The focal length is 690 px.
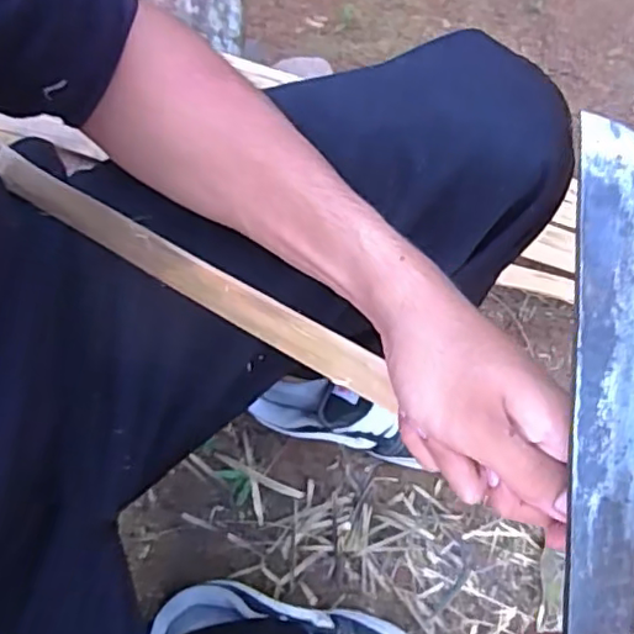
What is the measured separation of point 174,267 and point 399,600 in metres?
0.517

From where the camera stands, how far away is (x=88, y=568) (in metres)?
0.448

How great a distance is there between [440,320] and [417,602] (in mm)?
545

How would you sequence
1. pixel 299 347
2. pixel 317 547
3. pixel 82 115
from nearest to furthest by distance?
pixel 299 347 → pixel 82 115 → pixel 317 547

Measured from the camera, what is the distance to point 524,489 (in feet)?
0.945

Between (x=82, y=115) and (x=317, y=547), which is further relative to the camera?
(x=317, y=547)

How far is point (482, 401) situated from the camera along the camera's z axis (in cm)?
28.6

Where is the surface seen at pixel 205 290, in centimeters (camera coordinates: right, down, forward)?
(-6.0, -1.4, 39.4)

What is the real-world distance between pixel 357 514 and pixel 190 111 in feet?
1.755

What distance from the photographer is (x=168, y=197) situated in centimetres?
41.7

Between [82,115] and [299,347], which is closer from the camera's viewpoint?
[299,347]

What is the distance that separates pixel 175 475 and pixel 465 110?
0.586 m

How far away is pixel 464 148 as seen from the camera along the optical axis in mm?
380

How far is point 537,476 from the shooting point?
0.286m

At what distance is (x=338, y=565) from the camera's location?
0.771 meters

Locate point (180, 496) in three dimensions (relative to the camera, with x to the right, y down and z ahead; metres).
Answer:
(-0.152, 0.207, 0.811)

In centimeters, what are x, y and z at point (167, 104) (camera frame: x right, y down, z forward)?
(-7.7, -11.2, 38.1)

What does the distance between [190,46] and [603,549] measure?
1.064 feet

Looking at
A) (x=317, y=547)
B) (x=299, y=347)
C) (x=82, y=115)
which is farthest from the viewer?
(x=317, y=547)

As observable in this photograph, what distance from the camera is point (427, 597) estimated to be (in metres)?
0.745

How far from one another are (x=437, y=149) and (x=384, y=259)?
95 mm

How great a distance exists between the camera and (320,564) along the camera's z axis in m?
0.776
